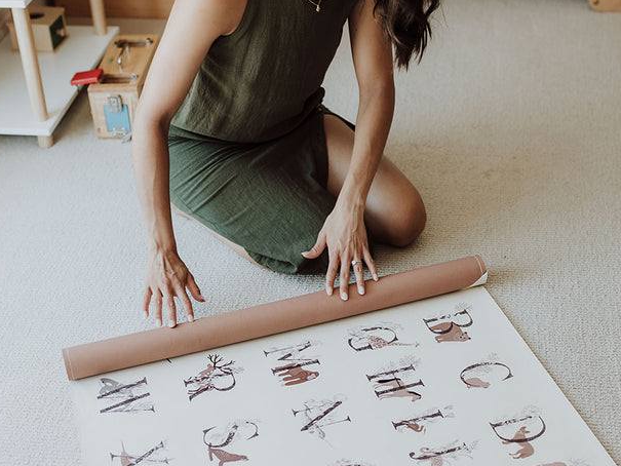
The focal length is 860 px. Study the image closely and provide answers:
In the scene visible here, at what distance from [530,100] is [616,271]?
0.69 meters

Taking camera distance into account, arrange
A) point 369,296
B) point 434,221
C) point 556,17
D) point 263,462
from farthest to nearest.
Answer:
point 556,17 → point 434,221 → point 369,296 → point 263,462

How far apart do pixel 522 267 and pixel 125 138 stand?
3.19 feet

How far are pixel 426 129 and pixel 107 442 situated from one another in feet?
3.66

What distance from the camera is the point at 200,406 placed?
1320mm

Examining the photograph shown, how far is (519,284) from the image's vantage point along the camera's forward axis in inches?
62.2

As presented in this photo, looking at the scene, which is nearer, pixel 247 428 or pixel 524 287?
pixel 247 428

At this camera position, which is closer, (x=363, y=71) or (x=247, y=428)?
(x=247, y=428)

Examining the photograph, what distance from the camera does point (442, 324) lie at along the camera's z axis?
1466 millimetres

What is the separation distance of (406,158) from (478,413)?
0.79 meters

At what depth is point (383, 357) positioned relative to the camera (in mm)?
1400

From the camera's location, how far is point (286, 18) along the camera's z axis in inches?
56.2

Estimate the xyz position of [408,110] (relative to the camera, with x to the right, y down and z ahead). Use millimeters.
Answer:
(240, -301, 2130)

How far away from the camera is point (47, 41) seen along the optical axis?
2274mm

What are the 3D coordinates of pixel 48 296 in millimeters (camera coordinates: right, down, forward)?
(-474, 115, 1579)

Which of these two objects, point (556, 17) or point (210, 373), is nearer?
point (210, 373)

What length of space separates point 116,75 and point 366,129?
802 millimetres

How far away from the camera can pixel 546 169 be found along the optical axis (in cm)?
191

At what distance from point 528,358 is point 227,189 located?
2.03ft

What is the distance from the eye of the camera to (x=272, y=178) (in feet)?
5.26

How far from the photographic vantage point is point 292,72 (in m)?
1.50

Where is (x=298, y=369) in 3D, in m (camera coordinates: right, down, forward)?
(-0.02, 0.22, 1.38)

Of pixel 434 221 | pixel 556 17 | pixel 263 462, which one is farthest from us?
pixel 556 17
